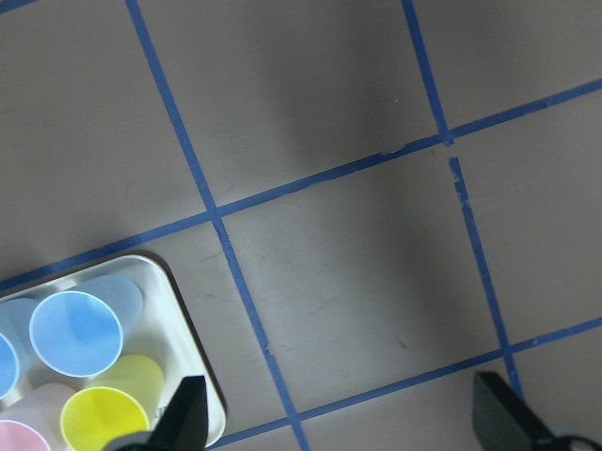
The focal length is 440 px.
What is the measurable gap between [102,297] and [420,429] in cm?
36.1

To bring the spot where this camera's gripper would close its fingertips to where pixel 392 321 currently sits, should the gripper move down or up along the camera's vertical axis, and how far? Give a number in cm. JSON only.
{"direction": "down", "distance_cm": 4.2}

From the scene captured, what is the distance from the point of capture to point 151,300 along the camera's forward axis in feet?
1.456

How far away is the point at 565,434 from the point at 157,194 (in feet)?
1.676

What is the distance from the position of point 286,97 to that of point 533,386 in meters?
0.406

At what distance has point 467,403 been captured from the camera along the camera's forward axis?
47.7 centimetres

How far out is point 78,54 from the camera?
0.401 metres

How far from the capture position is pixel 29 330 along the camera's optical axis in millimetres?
397

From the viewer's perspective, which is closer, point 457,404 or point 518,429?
point 518,429

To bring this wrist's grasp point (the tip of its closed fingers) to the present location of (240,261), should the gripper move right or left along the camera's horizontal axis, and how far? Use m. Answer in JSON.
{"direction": "left", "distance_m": 0.076}

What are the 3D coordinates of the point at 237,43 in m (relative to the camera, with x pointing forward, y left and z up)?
(0.403, 0.061, 0.170)

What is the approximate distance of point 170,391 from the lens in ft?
1.519

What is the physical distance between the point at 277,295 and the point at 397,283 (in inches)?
4.87

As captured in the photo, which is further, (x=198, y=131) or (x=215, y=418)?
(x=215, y=418)

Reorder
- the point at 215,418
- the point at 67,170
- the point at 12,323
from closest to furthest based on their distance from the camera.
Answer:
the point at 12,323
the point at 67,170
the point at 215,418

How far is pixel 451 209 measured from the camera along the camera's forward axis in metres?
0.438

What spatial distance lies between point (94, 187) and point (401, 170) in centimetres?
30.0

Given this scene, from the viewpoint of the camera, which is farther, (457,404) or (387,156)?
(457,404)

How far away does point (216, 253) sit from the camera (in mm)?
439

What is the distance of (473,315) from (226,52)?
36.2 centimetres

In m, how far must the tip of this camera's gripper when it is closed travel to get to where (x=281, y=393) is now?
0.334

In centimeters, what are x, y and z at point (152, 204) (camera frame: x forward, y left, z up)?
(42.9, 14.8, 2.3)

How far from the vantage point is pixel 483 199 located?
0.436 metres

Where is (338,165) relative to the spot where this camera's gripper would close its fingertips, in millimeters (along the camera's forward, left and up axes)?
(266, -21, 118)

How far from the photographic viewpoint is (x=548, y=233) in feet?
1.459

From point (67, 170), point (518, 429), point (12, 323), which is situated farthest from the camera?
point (67, 170)

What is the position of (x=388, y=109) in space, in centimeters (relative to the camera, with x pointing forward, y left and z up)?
(41.8, -8.1, 11.3)
